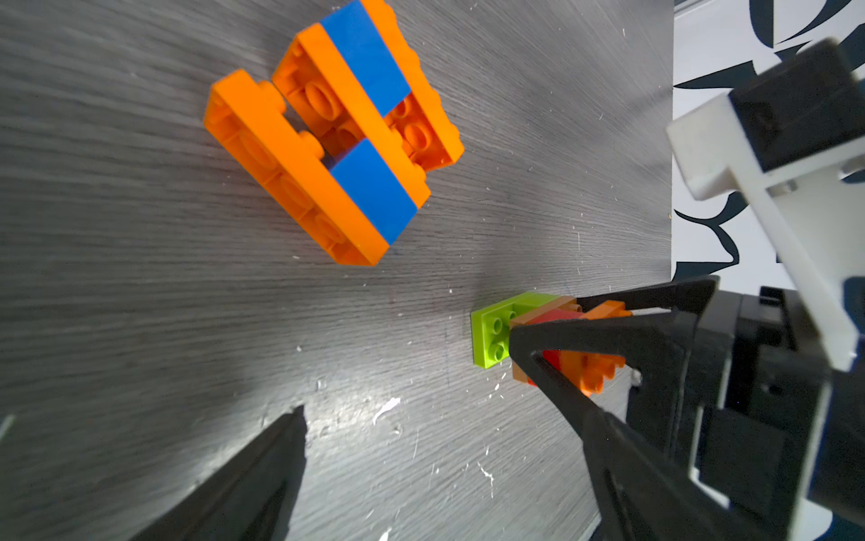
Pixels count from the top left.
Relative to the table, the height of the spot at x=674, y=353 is 10.7 cm.
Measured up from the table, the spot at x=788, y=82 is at 12.9 cm.
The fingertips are 5.6 cm off the table.
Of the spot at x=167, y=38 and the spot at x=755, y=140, the spot at x=755, y=140 is higher.
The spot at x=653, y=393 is 10.1 cm above the table.
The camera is 12.7 cm above the table.
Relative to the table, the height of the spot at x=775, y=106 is 12.7 cm.
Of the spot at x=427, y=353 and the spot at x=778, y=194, the spot at x=427, y=353 is lower.
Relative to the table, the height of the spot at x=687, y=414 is 11.0 cm.
